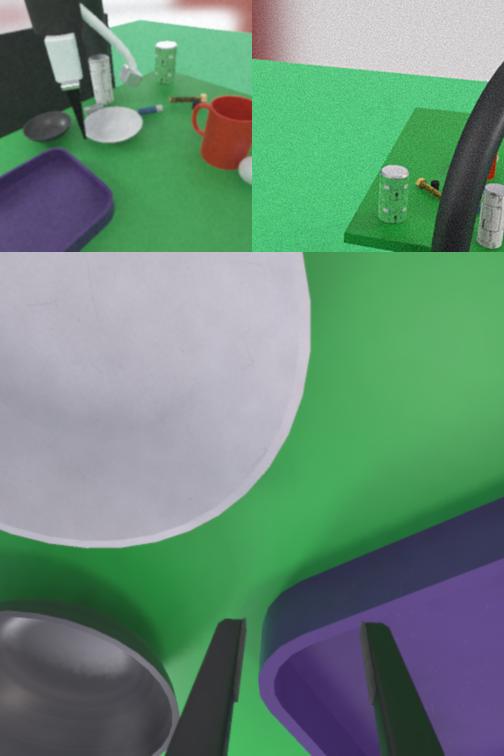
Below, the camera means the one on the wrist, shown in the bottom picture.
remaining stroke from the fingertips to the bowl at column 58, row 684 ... 5.9cm
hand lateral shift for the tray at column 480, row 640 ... right 8.3cm
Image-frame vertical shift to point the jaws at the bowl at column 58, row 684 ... down
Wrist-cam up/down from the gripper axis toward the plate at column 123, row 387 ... up
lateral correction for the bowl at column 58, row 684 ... left 11.9cm
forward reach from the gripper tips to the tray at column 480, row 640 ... 6.1cm
